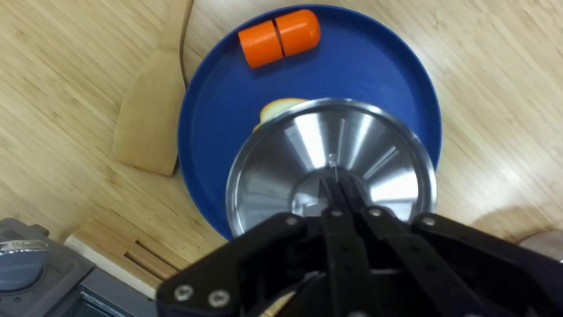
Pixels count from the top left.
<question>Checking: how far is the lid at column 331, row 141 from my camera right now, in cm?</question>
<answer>Maybe 17.4 cm.</answer>
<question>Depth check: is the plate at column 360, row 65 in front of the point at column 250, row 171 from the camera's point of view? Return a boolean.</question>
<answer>false</answer>
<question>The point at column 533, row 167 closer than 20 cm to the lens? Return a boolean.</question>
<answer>false</answer>
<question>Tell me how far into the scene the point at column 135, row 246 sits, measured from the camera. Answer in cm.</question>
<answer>Close to 32.6 cm.</answer>
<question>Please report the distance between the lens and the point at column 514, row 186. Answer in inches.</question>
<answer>About 13.1 in from the camera.</answer>
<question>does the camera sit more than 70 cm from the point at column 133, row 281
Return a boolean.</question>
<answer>false</answer>
